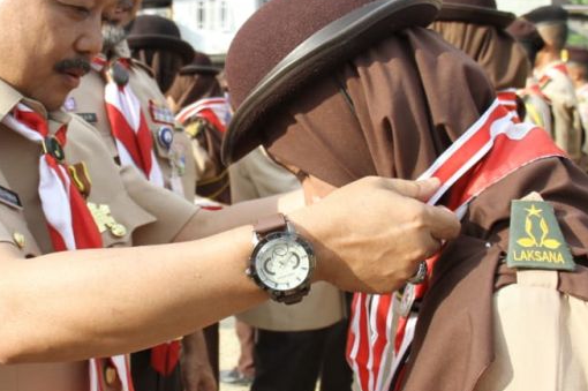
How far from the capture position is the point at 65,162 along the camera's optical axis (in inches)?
76.1

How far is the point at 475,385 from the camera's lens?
4.53ft

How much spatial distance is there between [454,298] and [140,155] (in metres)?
2.29

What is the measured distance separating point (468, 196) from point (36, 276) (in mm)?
746

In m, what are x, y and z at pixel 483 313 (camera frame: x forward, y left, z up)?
(1.36, -0.29, -0.18)

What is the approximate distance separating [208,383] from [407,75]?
192 cm

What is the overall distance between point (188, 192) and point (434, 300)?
8.67 ft

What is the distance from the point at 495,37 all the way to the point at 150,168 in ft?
5.50

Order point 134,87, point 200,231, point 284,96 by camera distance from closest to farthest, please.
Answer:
1. point 284,96
2. point 200,231
3. point 134,87

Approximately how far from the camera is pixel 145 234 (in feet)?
7.36

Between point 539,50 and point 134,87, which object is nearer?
point 134,87

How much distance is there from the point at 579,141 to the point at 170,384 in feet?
14.4

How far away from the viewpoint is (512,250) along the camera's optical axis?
4.54 feet

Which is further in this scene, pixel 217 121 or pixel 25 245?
pixel 217 121

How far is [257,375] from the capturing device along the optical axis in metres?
4.41

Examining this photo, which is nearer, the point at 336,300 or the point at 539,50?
the point at 336,300

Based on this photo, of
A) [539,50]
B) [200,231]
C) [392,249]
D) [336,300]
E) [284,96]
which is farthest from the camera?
[539,50]

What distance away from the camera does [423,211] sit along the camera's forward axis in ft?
4.36

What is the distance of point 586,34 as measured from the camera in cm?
4142

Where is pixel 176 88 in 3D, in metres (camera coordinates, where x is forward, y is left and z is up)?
(5.99, 0.81, 0.74)

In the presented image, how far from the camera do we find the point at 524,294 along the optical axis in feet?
4.56

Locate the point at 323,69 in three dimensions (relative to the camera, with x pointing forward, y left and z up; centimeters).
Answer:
(156, -5, 22)

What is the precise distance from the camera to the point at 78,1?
5.98 ft
